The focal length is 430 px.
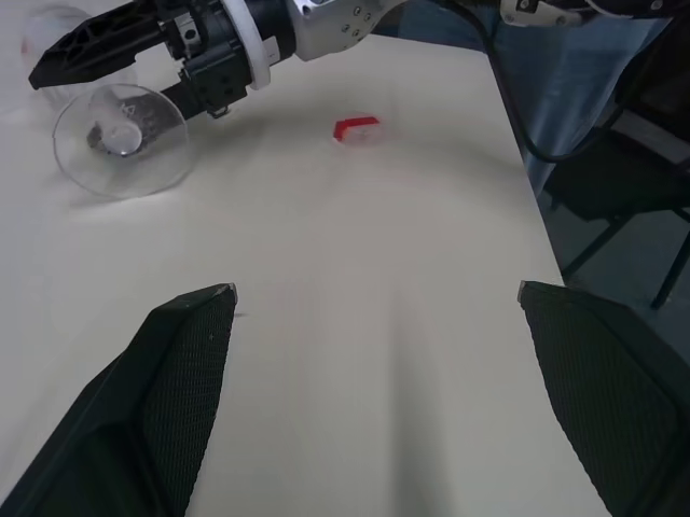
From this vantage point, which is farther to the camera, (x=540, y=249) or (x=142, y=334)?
(x=540, y=249)

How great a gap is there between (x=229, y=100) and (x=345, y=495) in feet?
0.703

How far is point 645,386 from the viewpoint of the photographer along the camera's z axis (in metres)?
0.062

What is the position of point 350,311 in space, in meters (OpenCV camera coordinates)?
(0.003, 0.025, 0.206)

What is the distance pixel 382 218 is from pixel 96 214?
0.161 m

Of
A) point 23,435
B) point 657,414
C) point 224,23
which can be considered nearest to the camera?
point 657,414

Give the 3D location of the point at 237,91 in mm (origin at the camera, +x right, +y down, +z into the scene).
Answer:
(-62, -99, 246)

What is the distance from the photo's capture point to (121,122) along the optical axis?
0.233 metres

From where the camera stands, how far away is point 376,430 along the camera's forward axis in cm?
16.5

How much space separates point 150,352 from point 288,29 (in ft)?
0.738

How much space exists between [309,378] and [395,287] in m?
0.070

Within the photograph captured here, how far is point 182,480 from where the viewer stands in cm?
6.8

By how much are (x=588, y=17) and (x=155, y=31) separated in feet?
0.782

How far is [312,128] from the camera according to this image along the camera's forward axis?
32.7 centimetres

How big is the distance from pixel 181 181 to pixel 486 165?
220 mm

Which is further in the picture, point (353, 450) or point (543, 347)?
point (353, 450)

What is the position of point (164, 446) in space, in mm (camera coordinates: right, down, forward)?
(-27, 28, 64)

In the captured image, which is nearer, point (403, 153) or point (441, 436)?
point (441, 436)

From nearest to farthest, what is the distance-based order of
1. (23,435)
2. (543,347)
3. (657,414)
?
(657,414) < (543,347) < (23,435)

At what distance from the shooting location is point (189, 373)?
0.074 metres

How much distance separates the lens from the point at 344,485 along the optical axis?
0.483 feet

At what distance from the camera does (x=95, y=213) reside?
0.229m

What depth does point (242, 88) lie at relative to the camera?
0.247m
